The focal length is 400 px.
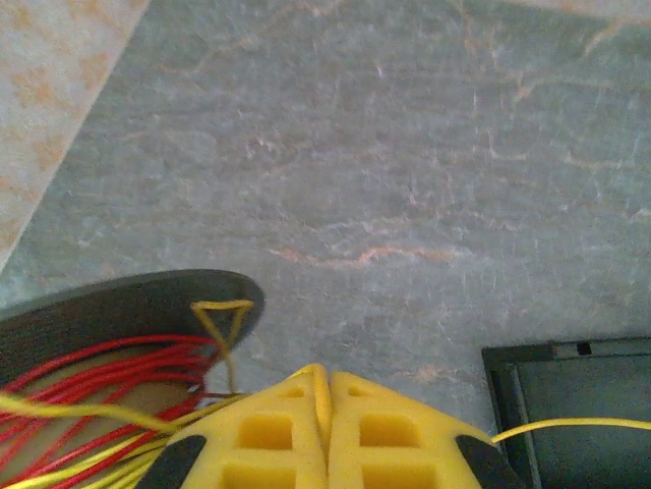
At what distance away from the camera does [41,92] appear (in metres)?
0.555

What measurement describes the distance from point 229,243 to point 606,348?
0.335m

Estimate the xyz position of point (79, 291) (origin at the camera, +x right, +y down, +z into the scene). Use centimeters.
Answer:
(-7.8, 1.6, 12.4)

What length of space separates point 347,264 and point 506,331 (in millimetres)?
146

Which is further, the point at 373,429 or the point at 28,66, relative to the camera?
the point at 28,66

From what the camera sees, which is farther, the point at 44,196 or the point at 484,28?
the point at 44,196

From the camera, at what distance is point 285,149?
0.423m

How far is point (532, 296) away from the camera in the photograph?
31.6 cm

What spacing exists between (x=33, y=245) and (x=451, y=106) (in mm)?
547

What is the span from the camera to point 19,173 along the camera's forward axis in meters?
0.574

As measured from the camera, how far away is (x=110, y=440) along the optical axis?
0.458 feet

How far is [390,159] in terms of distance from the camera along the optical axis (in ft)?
1.250

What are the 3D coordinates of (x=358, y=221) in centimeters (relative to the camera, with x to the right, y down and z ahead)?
(2.7, -1.9, 37.8)

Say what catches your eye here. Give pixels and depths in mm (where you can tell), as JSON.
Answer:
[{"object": "yellow strand", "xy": [570, 421]}, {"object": "spool", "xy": [113, 307], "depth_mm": 134}]

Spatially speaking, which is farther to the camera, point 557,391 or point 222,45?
point 222,45

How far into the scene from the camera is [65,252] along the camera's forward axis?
501 mm

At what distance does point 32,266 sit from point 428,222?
50.8 centimetres

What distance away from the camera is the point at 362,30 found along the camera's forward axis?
42.2cm
